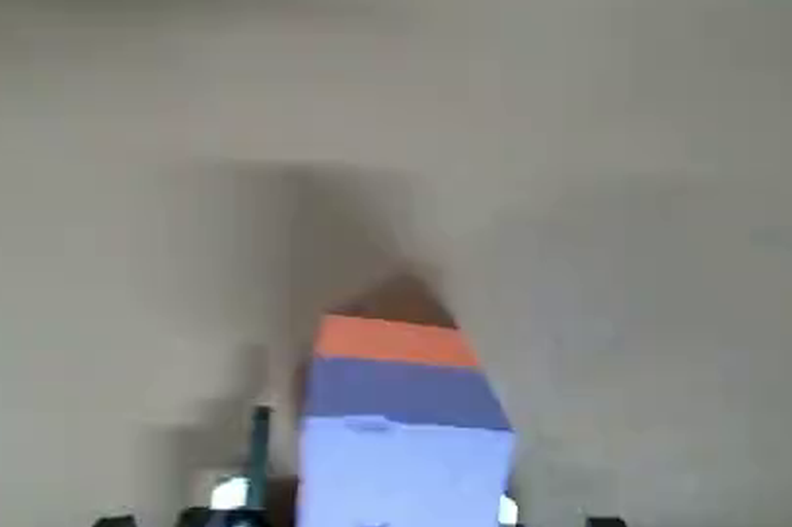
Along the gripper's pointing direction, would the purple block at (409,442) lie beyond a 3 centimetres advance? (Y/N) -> Y
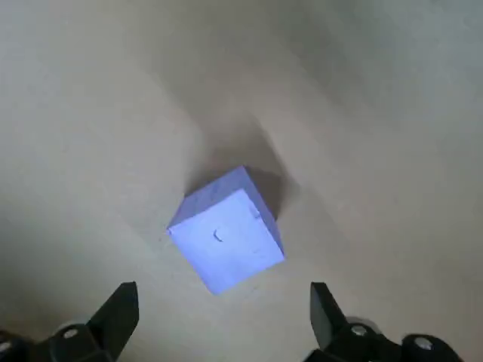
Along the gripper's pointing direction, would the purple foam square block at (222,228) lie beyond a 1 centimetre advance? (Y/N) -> Y
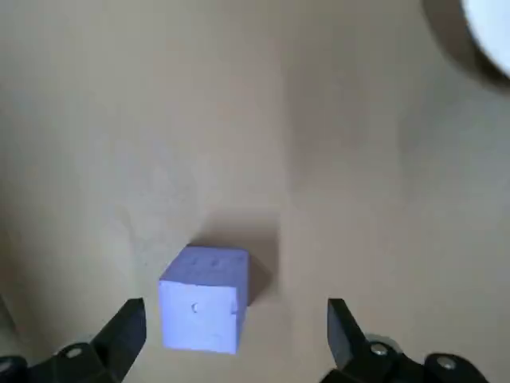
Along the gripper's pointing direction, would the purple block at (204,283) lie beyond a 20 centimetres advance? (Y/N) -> N
